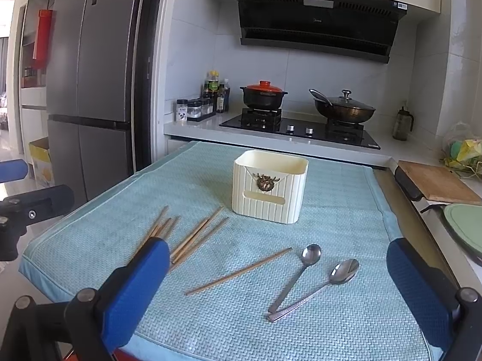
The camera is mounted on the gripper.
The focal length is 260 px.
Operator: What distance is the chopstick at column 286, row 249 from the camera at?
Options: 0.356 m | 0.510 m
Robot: 0.510 m
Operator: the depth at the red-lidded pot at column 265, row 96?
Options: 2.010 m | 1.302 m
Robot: 1.302 m
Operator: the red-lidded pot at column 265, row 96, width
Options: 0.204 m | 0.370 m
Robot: 0.204 m
